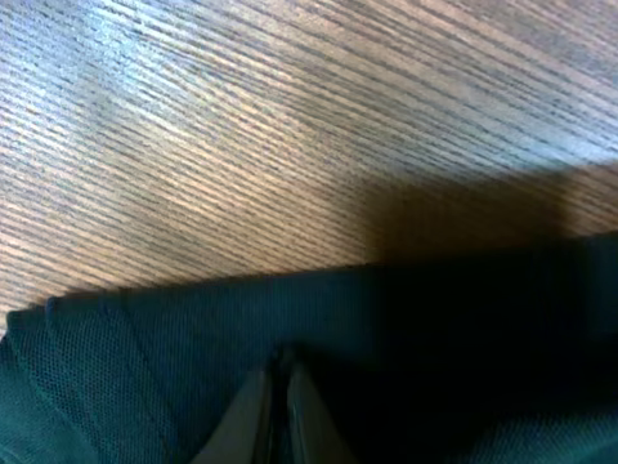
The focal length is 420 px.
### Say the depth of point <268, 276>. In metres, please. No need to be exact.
Estimated at 0.12 meters.

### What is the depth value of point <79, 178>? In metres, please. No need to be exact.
It's roughly 0.11 meters from the lens.

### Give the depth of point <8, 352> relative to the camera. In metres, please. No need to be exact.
The depth is 0.12 meters.

